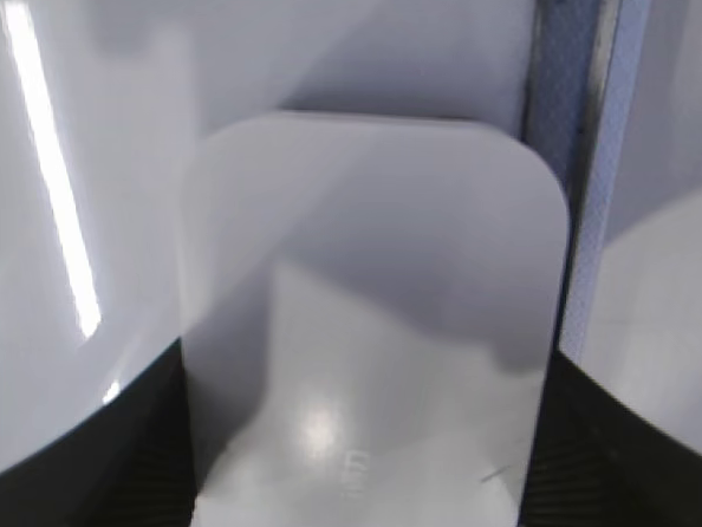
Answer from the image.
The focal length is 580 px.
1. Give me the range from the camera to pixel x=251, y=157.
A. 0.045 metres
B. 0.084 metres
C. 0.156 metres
B
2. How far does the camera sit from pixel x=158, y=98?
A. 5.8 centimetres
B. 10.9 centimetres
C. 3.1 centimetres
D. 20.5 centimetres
B
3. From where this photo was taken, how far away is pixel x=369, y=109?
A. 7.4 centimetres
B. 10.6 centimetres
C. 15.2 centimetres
B
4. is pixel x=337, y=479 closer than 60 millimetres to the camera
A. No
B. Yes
A
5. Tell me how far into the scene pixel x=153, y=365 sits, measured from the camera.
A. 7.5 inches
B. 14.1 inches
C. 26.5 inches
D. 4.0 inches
D
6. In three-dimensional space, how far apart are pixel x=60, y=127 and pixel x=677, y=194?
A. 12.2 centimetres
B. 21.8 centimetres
A
